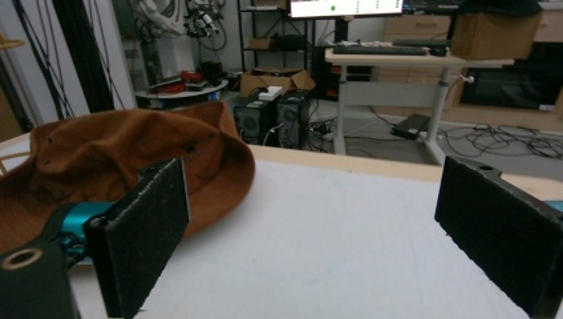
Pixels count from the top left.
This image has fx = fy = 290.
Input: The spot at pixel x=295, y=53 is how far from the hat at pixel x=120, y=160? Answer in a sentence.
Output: The direct distance between the hat at pixel x=120, y=160 and the spot at pixel x=295, y=53 works out to 10.4 ft.
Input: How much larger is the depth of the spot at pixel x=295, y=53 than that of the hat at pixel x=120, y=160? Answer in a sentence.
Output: The spot at pixel x=295, y=53 is more remote from the camera than the hat at pixel x=120, y=160 by 9.6 ft.
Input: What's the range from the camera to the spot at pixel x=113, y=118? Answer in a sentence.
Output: From the lens, the spot at pixel x=113, y=118 is about 1.1 ft away.
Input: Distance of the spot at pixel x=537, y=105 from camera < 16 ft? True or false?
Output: true
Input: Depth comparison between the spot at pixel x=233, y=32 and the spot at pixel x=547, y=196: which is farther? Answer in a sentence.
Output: Of the spot at pixel x=233, y=32 and the spot at pixel x=547, y=196, the one sitting further away is the spot at pixel x=233, y=32.
